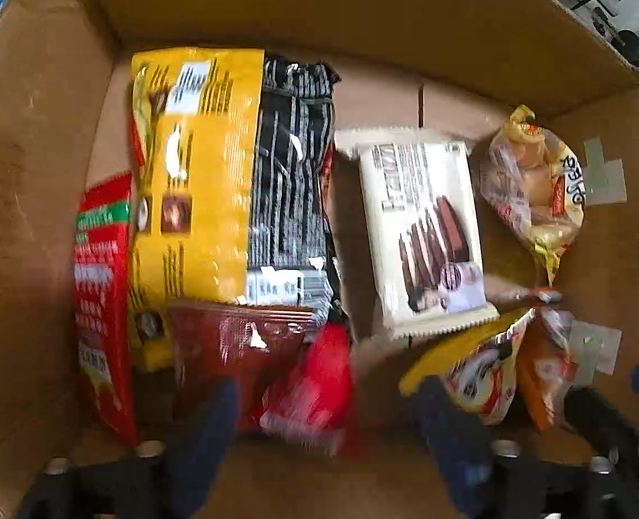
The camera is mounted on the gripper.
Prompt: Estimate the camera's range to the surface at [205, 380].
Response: 135 mm.

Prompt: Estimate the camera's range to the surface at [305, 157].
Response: 145 mm.

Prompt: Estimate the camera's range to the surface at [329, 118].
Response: 150 mm.

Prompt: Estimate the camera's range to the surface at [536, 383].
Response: 161 mm.

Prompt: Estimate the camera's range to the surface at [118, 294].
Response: 125 mm.

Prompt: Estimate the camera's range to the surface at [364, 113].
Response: 186 mm.

